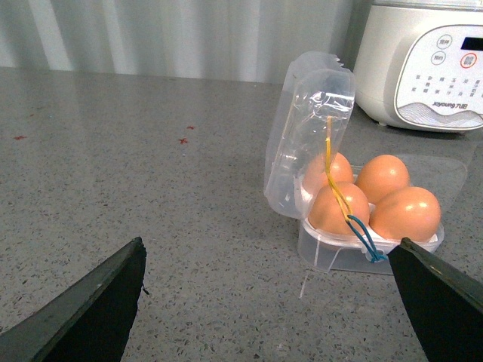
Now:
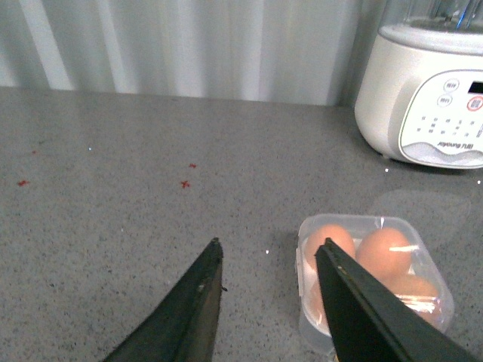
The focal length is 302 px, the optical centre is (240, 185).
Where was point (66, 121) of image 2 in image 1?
[64, 93]
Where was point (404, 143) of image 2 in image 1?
[399, 104]
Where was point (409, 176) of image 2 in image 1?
[405, 140]
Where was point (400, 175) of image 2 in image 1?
[396, 138]
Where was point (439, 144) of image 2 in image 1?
[434, 104]
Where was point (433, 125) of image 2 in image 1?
[428, 84]
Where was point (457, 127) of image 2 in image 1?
[451, 86]
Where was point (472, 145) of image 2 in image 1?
[466, 105]
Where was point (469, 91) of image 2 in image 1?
[462, 47]
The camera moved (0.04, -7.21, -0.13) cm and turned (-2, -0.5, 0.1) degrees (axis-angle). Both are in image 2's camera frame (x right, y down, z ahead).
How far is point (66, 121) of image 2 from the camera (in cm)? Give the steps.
In image 1: (64, 93)
Lens distortion: small
With the camera's turn undone = (64, 93) rotated by (2, 0.5, -0.1) degrees = (65, 82)
Parallax in y = 82 - 121 = -39 px
Pixels from centre = 82 - 185 = -103 px
Depth = (focal length × move down - pixels from centre × move ahead) / parallax = (302 × (-7.21) - (-103) × (-0.13)) / (-39) = (-2177.42 - 13.39) / (-39) = -2190.81 / (-39) = 56.2 cm
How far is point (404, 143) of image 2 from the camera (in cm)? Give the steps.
In image 1: (399, 104)
Lens distortion: small
With the camera's turn undone = (399, 104) rotated by (2, 0.5, -0.1) degrees = (404, 92)
Parallax in y = 92 - 143 = -51 px
Pixels from centre = 92 - 185 = -93 px
Depth = (focal length × move down - pixels from centre × move ahead) / parallax = (302 × (-7.21) - (-93) × (-0.13)) / (-51) = (-2177.42 - 12.09) / (-51) = -2189.51 / (-51) = 42.9 cm
